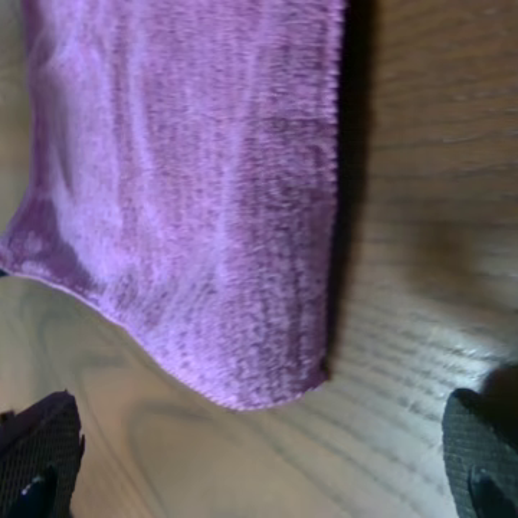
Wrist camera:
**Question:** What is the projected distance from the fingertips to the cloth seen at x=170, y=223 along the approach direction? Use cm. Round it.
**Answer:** 10 cm forward.

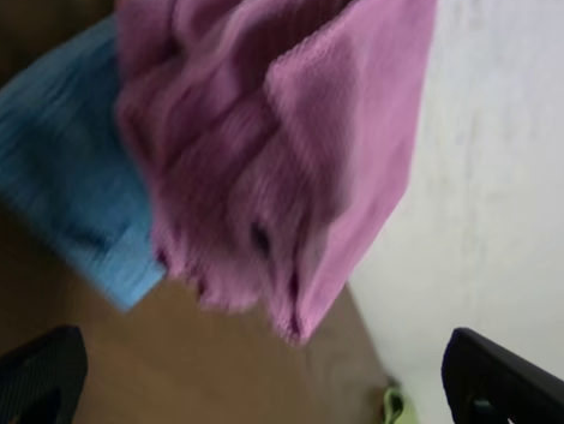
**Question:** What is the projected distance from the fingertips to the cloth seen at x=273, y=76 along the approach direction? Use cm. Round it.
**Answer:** 4 cm forward.

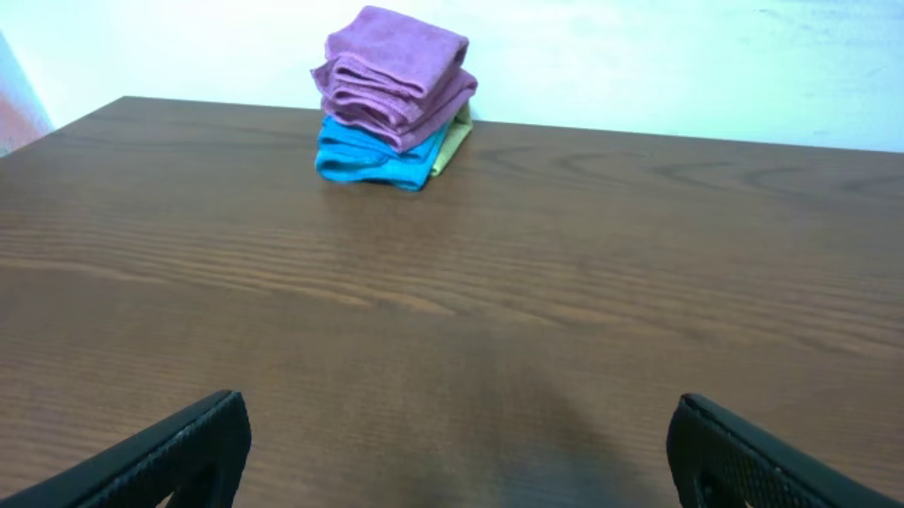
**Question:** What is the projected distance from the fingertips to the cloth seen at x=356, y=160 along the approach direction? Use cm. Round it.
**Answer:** 38 cm forward.

